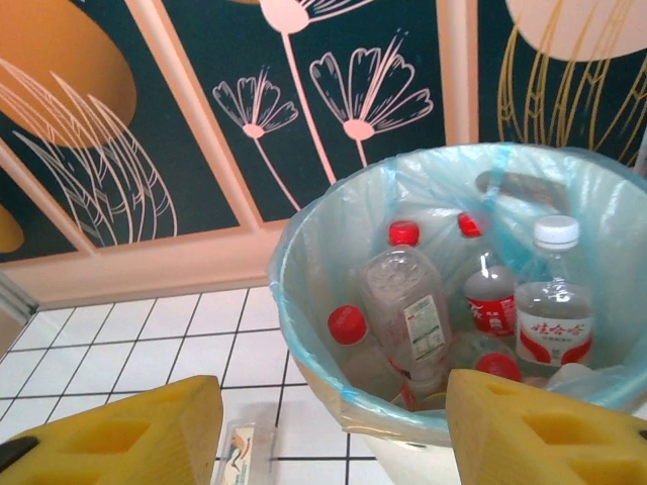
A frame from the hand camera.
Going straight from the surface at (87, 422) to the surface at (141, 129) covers 597 millimetres.
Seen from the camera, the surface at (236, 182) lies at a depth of 632 millimetres.
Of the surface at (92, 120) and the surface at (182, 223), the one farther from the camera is the surface at (182, 223).
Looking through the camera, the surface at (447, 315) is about 341 millimetres away.
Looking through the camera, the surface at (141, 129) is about 583 millimetres away.
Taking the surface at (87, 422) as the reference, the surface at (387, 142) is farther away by 495 millimetres.
